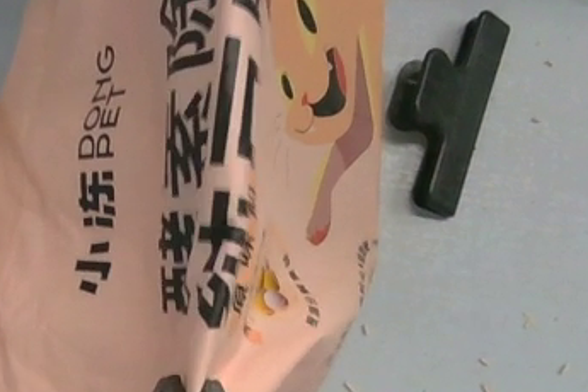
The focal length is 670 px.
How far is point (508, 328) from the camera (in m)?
0.315
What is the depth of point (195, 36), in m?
0.147
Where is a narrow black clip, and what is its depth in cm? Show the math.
Position in the image: (442, 96)
Endpoints: (394, 94), (481, 119)
Size in the image = √((481 − 394)² + (119 − 94)²) = 91 px
Actual size ≈ 4.3 cm
Depth = focal length × actual size / size in the image = 670 × 4.3 / 91 = 31.7 cm
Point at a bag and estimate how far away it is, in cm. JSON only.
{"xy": [154, 212], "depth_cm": 15.9}
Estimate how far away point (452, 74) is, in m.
0.311
